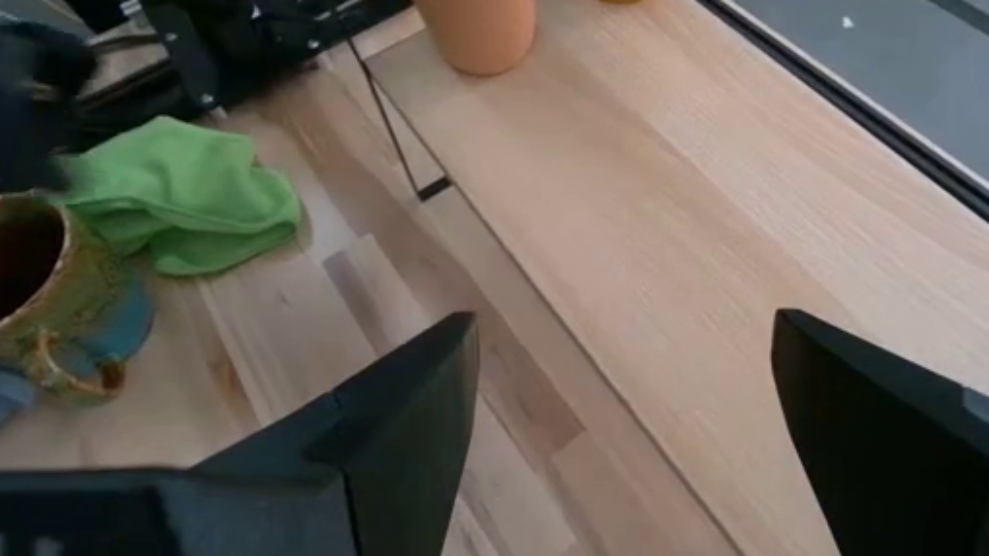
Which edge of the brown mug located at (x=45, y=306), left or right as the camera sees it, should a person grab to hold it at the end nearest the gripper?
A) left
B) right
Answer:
B
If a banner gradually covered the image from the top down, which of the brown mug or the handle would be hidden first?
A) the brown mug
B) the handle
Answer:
A
